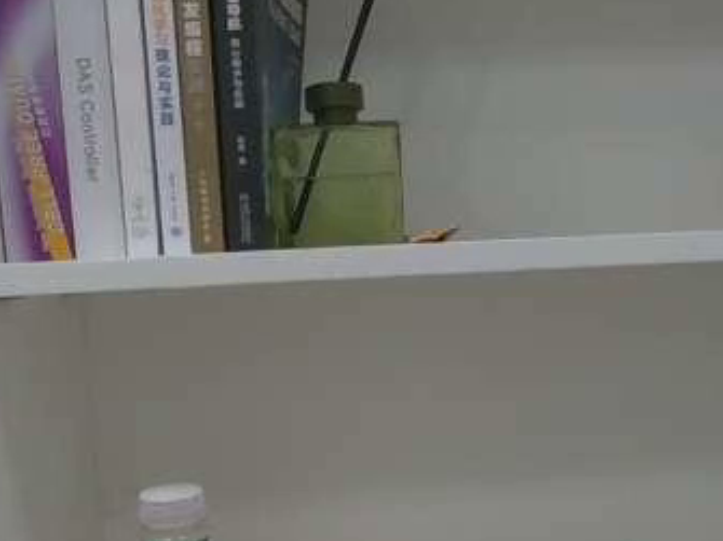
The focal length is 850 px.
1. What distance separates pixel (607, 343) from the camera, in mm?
It's 748mm away.
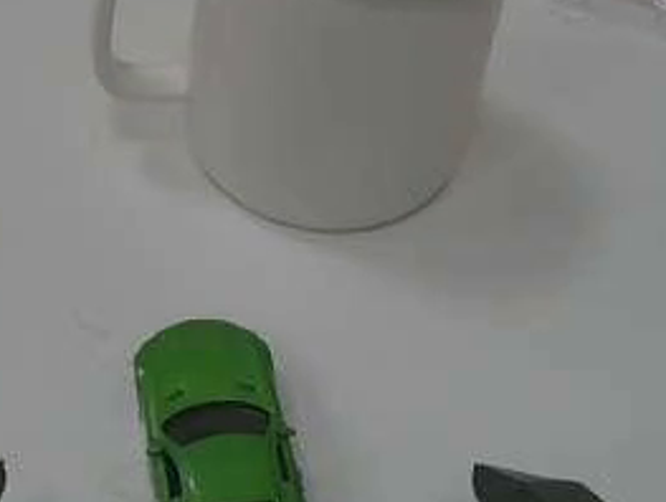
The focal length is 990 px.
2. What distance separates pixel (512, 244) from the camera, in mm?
It's 323mm away.
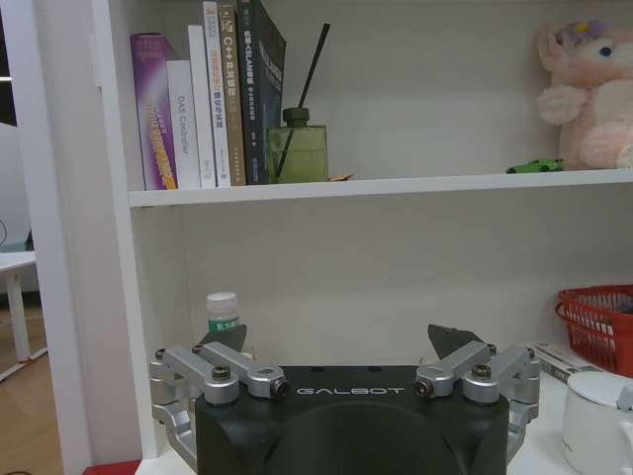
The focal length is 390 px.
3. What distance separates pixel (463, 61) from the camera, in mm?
It's 724mm away.
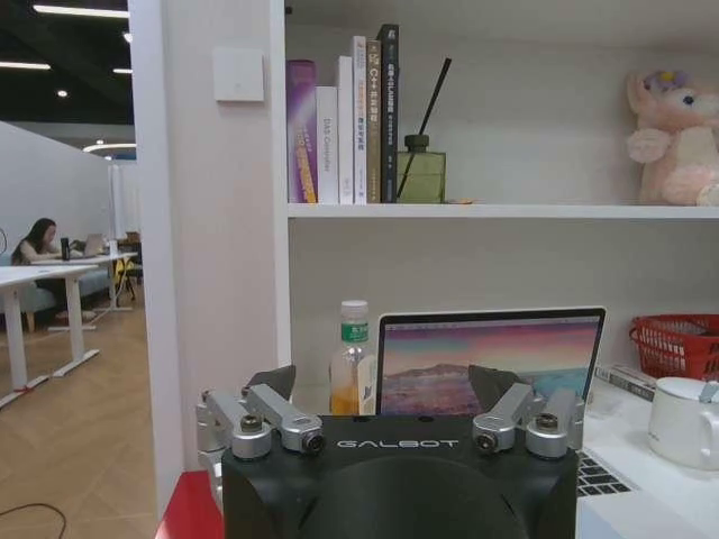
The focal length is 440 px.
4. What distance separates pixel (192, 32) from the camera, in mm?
It's 775mm away.
